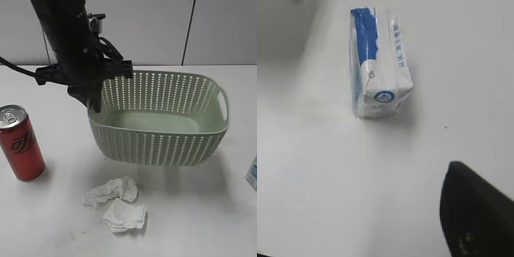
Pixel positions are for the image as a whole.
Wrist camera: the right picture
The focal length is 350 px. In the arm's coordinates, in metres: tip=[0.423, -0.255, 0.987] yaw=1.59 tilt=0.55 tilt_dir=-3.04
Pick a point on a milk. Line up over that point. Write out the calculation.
Milk: at (379, 61)
Where the gripper would land: (356, 174)
Offset right in the picture ≈ 0.018 m
Offset up in the picture ≈ 0.079 m
Picture right, in the arm's axes = (cos(yaw), sin(yaw)) = (cos(1.59), sin(1.59)) = (-0.019, 1.000)
Picture up, in the arm's axes = (-sin(yaw), cos(yaw)) = (-1.000, -0.019)
Move = offset right × picture right + offset up × picture up = 0.018 × (-0.019, 1.000) + 0.079 × (-1.000, -0.019) = (-0.079, 0.016) m
New position = tip + move = (0.423, -0.255) + (-0.079, 0.016) = (0.344, -0.239) m
Distance to move = √((-0.079)² + 0.016²) = 0.081 m
Lined up to begin with (within 0.02 m)? 0.081 ≥ 0.02, so no
